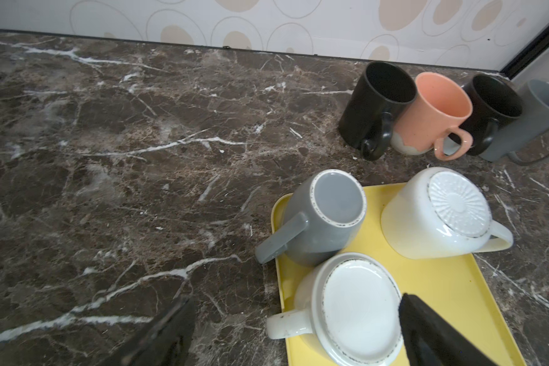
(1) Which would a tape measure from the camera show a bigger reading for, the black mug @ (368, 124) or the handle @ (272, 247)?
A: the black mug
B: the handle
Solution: A: the black mug
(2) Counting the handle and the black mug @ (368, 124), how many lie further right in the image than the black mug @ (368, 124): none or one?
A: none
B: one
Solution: A: none
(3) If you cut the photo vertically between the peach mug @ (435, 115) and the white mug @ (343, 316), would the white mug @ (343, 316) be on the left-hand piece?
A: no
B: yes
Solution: B: yes
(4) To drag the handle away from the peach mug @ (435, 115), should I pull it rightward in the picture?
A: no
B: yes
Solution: A: no
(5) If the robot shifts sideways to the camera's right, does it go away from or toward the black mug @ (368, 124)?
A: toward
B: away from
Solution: A: toward
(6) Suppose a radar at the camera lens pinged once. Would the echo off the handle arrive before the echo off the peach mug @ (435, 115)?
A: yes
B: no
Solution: A: yes
